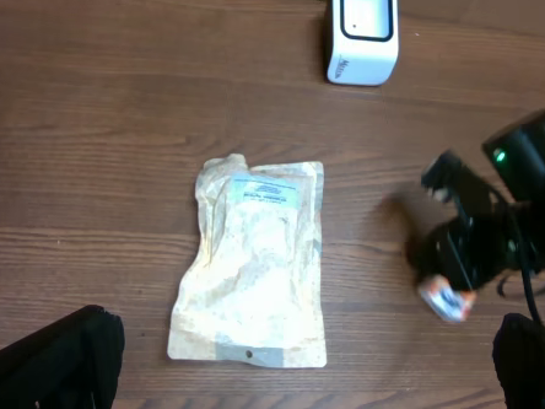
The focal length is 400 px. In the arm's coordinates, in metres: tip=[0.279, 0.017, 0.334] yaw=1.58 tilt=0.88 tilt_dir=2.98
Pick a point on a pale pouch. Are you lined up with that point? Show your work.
Pale pouch: pixel (247, 311)
Going straight down, the gripper lands at: (234, 350)
Error right in the image ≈ 0.009 m
Error up in the image ≈ 0.037 m
Image right, in the arm's axes = (cos(yaw), sin(yaw)) = (cos(1.58), sin(1.58)) = (-0.009, 1.000)
Image up, in the arm's axes = (-sin(yaw), cos(yaw)) = (-1.000, -0.009)
Move = error right × image right + error up × image up = 0.009 × (-0.009, 1.000) + 0.037 × (-1.000, -0.009) = (-0.037, 0.009) m
Target = tip + move = (0.279, 0.017) + (-0.037, 0.009) = (0.242, 0.026) m
Length of the move = √((-0.037)² + 0.009²) = 0.038 m
Lined up (within 0.02 m)? 0.038 ≥ 0.02, so no
